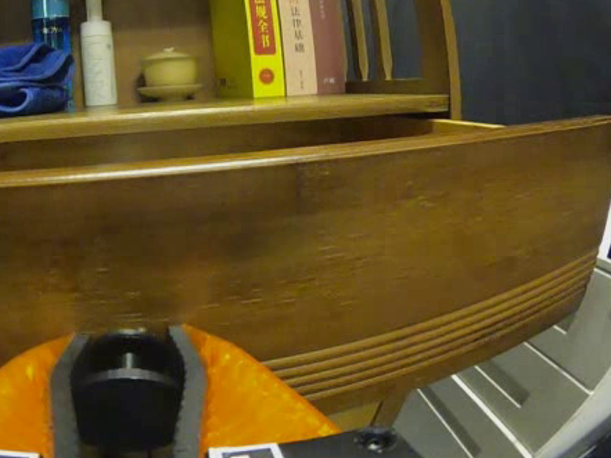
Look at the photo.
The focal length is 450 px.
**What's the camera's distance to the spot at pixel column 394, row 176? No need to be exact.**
0.16 metres

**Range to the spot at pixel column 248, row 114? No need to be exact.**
0.32 metres

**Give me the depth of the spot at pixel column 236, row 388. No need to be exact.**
0.11 metres

